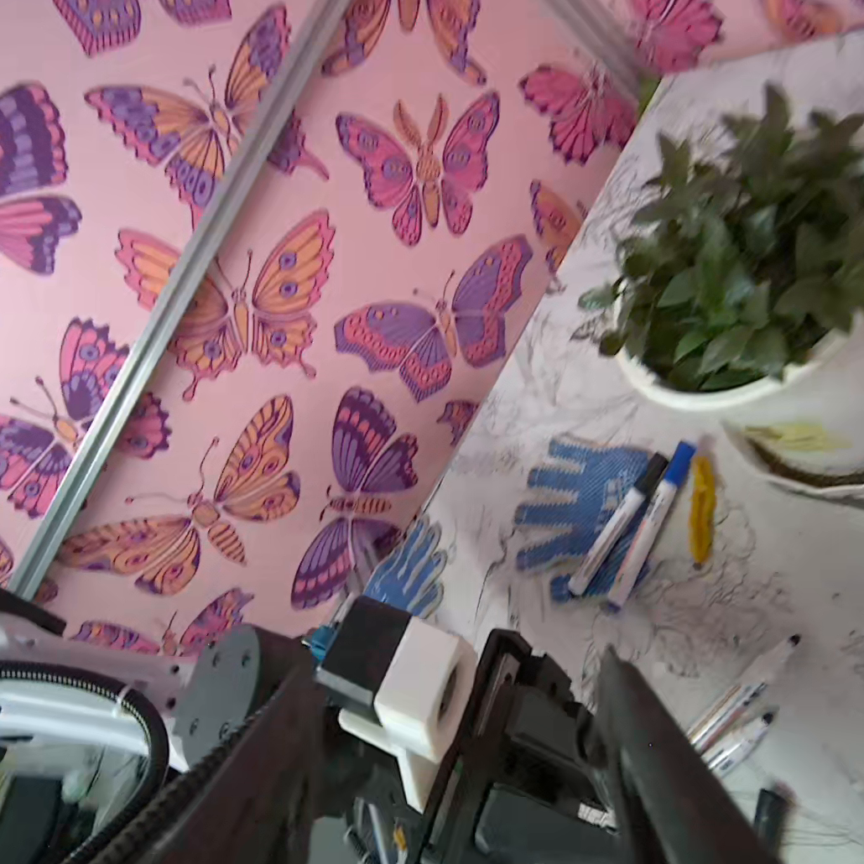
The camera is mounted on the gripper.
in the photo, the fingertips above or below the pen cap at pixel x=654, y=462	below
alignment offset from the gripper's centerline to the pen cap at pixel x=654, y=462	right: 16.3 cm and down: 17.8 cm
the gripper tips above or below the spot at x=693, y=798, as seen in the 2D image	above
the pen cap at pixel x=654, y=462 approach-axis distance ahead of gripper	31.5 cm
